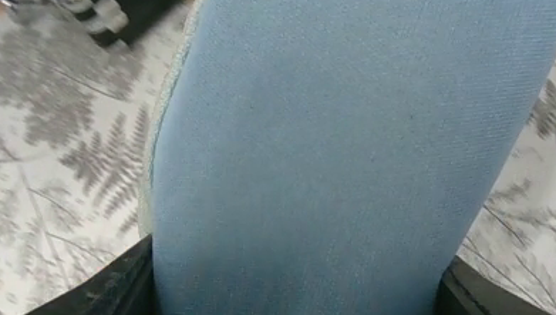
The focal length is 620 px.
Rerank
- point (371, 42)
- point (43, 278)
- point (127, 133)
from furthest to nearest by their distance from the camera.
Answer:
point (127, 133) → point (43, 278) → point (371, 42)

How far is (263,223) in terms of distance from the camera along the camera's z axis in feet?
0.354

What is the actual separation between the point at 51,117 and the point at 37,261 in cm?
10.9

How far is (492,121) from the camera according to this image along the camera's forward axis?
0.100 meters

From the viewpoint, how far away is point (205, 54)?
0.107 metres

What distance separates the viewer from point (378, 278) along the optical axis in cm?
10.6

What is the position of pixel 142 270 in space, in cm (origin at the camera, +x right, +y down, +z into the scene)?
(-2.5, 2.1, 11.6)

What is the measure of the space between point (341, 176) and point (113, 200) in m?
0.310

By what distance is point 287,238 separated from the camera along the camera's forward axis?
0.107m

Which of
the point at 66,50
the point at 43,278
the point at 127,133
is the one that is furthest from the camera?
the point at 66,50

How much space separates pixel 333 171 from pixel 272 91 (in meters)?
0.017

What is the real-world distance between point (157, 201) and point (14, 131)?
37.4 centimetres

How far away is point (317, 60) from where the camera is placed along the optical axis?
10.3 cm

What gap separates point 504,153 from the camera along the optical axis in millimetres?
102

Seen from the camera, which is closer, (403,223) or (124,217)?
(403,223)

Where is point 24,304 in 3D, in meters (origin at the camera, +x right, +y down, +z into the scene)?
(-0.155, 0.090, 0.376)

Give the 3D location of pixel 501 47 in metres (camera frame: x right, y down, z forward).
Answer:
(0.036, -0.018, 0.099)

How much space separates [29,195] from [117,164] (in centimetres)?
6.7

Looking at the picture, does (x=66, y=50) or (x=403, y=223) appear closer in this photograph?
(x=403, y=223)

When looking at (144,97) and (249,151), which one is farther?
(144,97)

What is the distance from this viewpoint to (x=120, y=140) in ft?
1.354

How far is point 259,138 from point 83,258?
0.303 metres

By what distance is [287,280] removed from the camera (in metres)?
0.109
